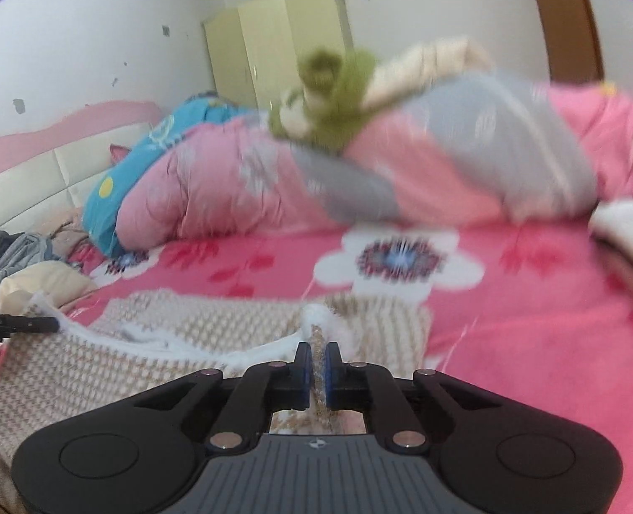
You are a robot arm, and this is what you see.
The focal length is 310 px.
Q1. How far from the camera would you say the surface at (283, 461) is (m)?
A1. 0.050 meters

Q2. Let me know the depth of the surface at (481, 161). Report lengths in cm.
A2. 41.5 centimeters

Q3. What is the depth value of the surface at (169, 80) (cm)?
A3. 157.7 centimeters

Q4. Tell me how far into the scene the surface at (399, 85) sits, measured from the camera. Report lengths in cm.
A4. 44.9 centimeters

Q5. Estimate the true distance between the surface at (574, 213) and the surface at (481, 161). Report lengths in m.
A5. 0.222 meters

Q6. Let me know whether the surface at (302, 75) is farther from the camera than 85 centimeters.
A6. no

